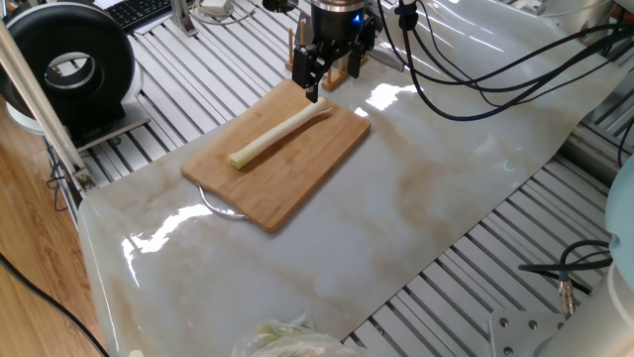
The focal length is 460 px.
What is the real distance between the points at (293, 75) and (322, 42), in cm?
6.7
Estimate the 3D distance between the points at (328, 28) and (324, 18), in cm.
1.5
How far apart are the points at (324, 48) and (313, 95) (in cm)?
8.4
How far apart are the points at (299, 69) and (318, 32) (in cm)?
5.9
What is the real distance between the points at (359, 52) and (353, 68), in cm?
4.9
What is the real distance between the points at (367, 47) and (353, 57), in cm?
2.7
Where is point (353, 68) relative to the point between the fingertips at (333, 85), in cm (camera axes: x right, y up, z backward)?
3.3, 2.9, -0.6
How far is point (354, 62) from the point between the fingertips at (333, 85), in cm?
4.9
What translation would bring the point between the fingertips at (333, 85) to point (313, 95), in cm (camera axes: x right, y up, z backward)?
-3.2, -2.2, 3.4
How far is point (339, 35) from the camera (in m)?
0.625
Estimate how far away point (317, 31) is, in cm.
63.5
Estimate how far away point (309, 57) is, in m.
0.638
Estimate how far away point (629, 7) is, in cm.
35.8
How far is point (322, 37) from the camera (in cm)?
63.6
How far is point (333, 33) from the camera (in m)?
0.624
